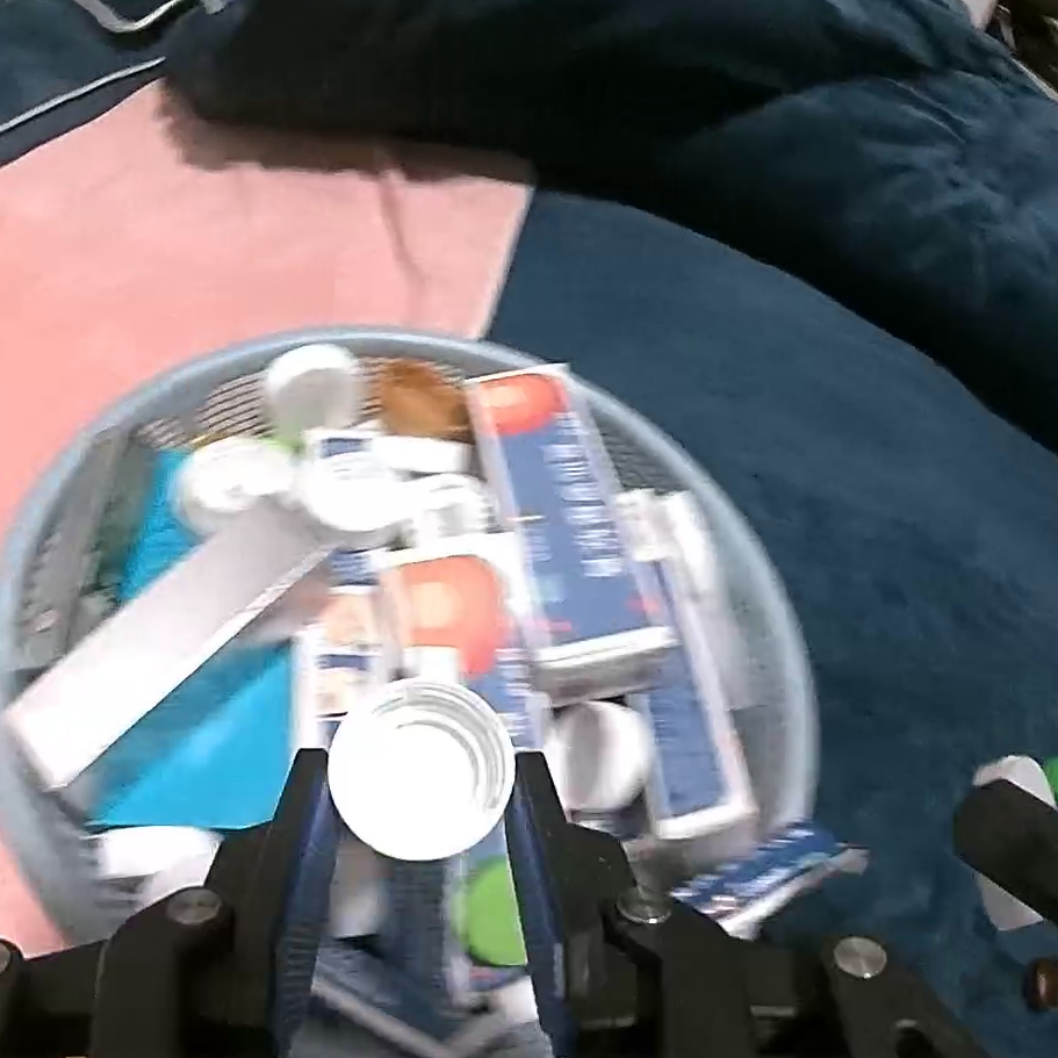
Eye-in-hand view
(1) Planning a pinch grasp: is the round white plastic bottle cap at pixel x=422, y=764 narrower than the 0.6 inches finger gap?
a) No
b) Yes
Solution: a
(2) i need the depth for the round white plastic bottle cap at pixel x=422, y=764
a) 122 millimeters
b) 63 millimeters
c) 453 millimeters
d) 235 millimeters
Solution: a
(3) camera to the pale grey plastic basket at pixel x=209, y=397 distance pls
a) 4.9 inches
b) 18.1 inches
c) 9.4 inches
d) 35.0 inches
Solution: c
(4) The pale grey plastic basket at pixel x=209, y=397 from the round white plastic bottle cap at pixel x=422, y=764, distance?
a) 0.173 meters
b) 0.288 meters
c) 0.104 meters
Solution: a
